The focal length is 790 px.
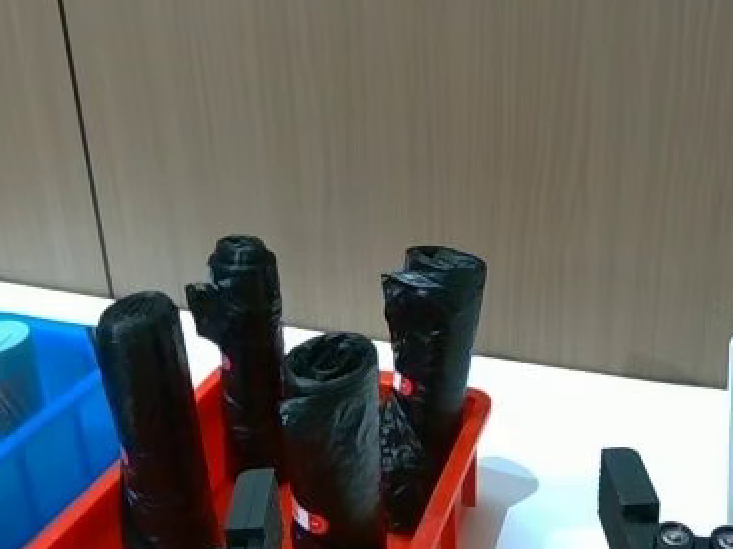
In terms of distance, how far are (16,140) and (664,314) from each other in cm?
59.8

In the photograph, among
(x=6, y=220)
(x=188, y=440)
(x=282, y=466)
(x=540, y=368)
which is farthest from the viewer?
(x=6, y=220)

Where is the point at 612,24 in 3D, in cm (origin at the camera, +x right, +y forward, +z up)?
(16.8, 51.9, 17.1)

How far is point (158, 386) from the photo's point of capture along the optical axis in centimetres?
38.2

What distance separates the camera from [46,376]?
58.6 centimetres

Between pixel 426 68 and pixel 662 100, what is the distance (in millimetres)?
172

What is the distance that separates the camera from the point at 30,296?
0.80m

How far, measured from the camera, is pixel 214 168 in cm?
68.5

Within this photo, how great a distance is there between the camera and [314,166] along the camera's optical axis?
25.53 inches

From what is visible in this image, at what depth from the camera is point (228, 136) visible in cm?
66.7

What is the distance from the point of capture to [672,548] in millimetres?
138

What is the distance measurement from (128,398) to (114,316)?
3.9 centimetres

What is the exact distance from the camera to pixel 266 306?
464mm

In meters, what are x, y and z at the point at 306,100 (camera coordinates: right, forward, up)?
(-0.047, 0.627, 0.139)

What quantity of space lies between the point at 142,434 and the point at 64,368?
0.22m

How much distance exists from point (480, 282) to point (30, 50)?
50.0 centimetres

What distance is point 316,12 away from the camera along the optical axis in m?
0.59

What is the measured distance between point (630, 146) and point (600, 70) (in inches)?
2.31

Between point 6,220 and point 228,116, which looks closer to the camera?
point 228,116

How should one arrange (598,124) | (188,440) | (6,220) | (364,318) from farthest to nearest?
(6,220) → (364,318) → (598,124) → (188,440)

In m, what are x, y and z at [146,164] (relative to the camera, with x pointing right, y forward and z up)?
(-0.194, 0.710, 0.099)

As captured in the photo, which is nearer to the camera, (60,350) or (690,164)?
(690,164)
